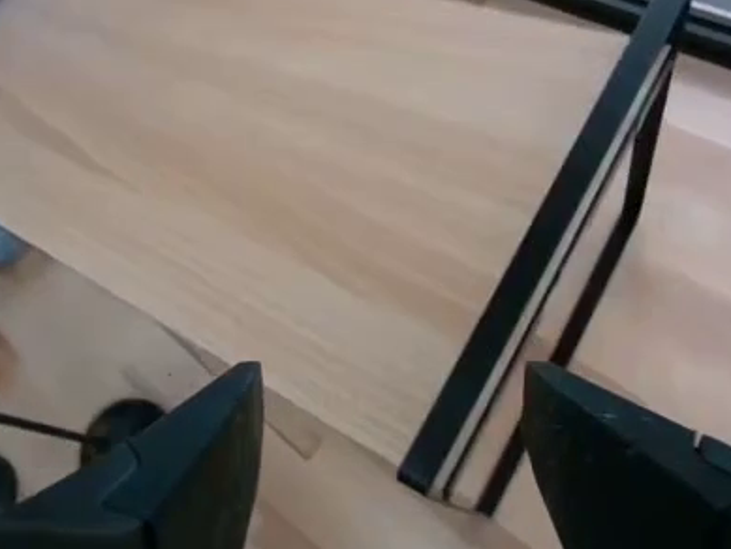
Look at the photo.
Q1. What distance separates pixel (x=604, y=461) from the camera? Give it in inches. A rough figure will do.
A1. Somewhere near 3 inches.

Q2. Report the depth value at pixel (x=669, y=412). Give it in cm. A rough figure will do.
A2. That's 33 centimeters.

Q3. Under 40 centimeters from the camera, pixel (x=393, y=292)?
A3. yes

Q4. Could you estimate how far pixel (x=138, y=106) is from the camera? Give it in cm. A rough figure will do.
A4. Approximately 32 centimeters.

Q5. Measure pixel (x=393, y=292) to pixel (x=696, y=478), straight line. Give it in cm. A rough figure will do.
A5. About 17 centimeters, straight-line.

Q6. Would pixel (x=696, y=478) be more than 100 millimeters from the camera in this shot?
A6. no

